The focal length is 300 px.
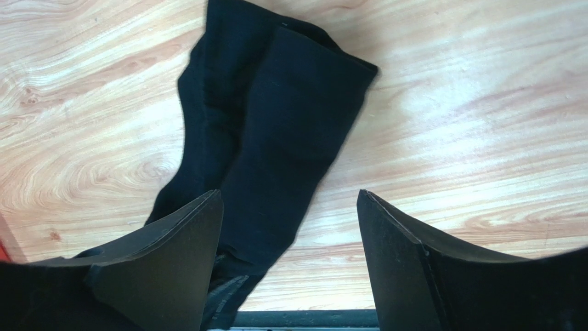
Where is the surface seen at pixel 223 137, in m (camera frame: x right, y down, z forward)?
(-0.055, -0.022, 0.244)

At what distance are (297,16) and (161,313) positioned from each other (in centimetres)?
20.3

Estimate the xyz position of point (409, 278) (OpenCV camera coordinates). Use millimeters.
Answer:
(34, 32, 83)

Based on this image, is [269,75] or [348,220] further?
[348,220]

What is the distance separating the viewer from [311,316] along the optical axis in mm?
292

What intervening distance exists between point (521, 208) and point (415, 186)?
2.85 inches

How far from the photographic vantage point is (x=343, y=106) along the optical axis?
0.202 m

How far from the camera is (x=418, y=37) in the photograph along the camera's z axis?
196mm

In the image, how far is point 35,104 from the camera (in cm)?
31.1

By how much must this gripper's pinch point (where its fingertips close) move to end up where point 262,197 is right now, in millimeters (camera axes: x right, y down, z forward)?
(-20, 8, 73)

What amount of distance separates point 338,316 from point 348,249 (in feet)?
0.257

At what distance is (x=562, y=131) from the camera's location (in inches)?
7.44

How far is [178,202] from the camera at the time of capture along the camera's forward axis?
0.287 metres

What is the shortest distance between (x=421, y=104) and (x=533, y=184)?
94 millimetres

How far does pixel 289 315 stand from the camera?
29.9 cm

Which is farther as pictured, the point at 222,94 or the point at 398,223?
the point at 222,94

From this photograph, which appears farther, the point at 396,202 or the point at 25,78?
the point at 25,78

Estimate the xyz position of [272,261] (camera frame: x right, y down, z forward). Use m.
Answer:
(-0.015, 0.080, 0.242)

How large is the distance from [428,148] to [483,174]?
0.137 feet

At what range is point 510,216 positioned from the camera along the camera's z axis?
21.2cm

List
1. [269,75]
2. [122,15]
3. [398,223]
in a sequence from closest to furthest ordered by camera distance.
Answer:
[398,223] < [269,75] < [122,15]

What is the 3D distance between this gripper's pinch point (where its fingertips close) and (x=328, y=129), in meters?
0.077

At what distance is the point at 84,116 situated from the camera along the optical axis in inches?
11.67

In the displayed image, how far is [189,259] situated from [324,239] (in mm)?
175

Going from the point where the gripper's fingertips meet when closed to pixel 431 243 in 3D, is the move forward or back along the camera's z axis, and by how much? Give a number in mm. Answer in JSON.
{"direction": "back", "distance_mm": 69}

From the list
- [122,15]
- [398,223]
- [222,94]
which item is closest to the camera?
[398,223]

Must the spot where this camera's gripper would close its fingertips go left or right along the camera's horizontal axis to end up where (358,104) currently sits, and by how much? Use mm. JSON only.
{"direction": "right", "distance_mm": 48}
